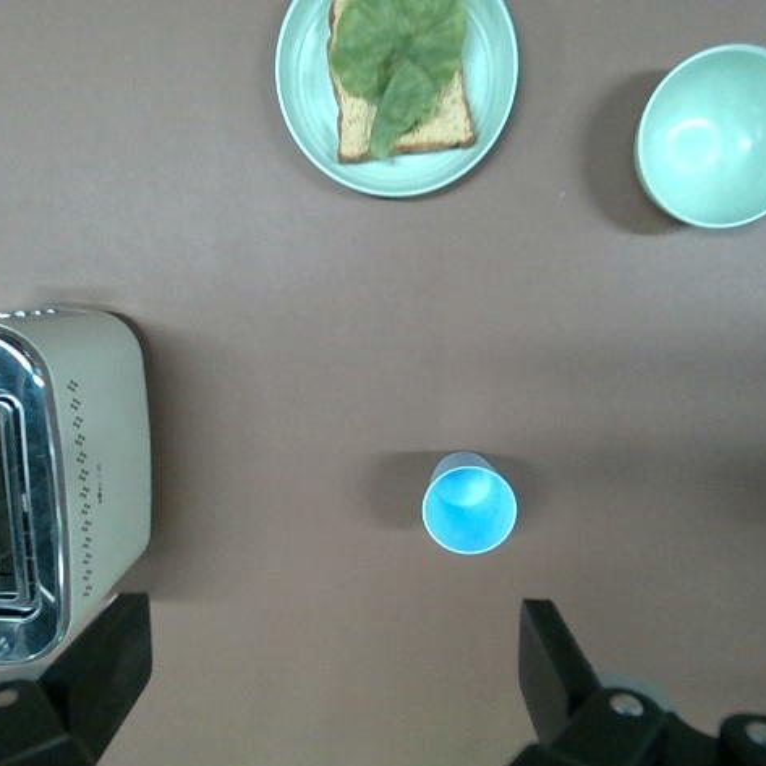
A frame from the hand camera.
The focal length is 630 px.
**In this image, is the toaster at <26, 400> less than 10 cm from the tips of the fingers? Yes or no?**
no

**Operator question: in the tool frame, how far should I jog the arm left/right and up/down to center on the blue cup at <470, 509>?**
right 9.7 cm, down 7.9 cm

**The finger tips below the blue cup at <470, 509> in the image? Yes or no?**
yes

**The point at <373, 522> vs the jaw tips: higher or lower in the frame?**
higher

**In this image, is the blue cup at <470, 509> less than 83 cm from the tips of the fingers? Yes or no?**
yes

